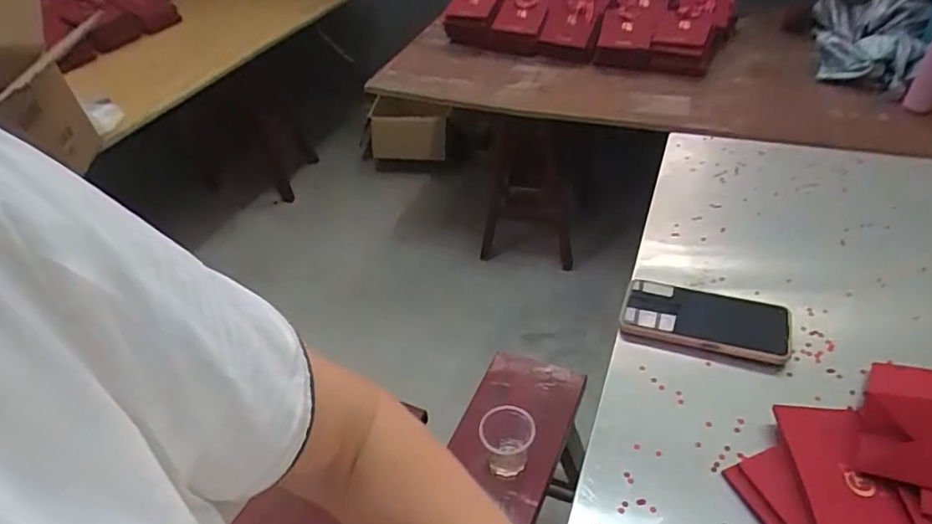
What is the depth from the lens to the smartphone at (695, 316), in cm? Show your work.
Edge pixels: (624, 304), (790, 339)
Physical span across the line of sight ≈ 17.6 cm
Apparent span = √((790 − 624)² + (339 − 304)²) = 170 px
Focal length ≈ 580 px
Distance = focal length × physical span ÷ apparent span = 580 × 17.6 ÷ 170 = 60.0 cm
